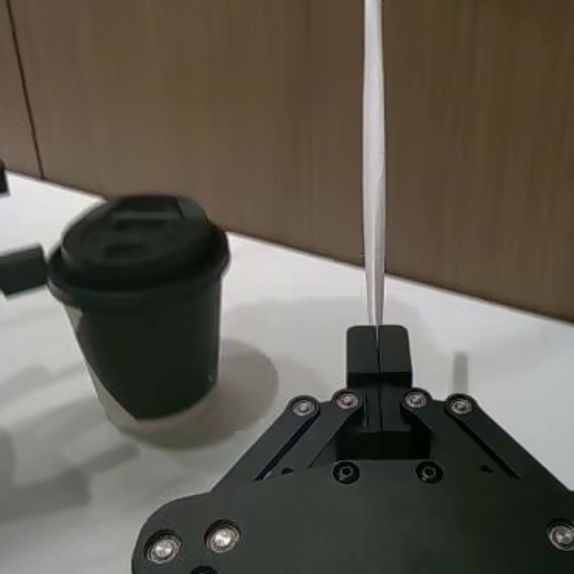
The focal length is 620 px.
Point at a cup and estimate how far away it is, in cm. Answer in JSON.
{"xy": [136, 269], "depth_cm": 27.5}
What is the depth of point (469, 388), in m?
0.352
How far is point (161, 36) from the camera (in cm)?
51.0
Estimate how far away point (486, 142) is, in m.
0.393
